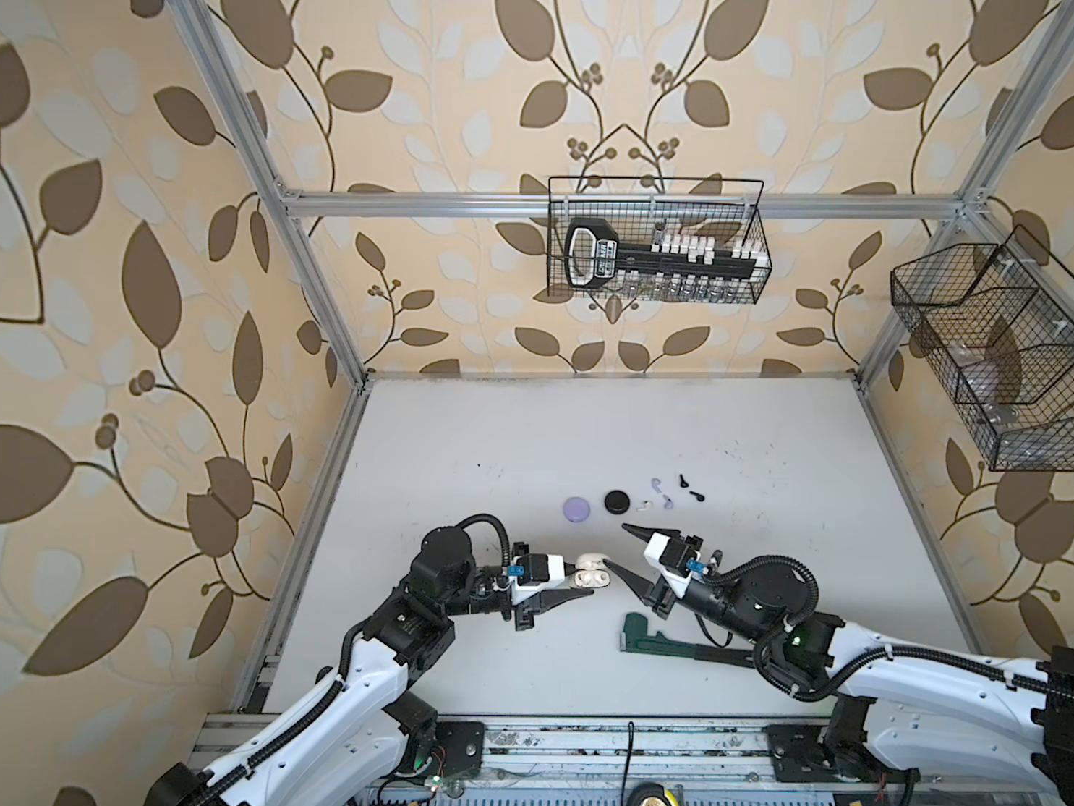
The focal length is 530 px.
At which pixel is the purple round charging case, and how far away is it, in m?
(575, 509), 1.004 m
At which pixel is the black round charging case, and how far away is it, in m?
(617, 502), 1.006 m
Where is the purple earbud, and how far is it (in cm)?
(657, 481), 104.2 cm
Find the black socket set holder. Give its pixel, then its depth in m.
(670, 265), 0.844 m
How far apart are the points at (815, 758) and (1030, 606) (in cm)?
41.2
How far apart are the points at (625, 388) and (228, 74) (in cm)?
87.5
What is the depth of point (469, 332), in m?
1.176
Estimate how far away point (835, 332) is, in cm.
117.2
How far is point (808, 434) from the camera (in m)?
1.130
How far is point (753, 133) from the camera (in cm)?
86.0
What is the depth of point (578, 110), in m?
0.834
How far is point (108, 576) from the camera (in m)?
0.621
